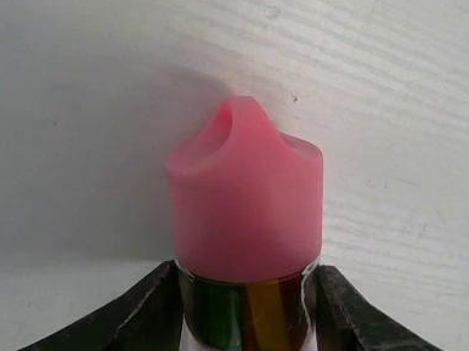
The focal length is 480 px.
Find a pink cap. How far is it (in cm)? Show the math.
Pixel: (244, 180)
Edge pixels: (244, 96), (244, 282)
Size in the image = 282 - 96 = 186 px
Actual size ≈ 4.9 cm
Depth = focal length × actual size / size in the image = 480 × 4.9 / 186 = 12.6 cm
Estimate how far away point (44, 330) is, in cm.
15.7
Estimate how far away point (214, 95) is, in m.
0.136
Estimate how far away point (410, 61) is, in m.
0.145
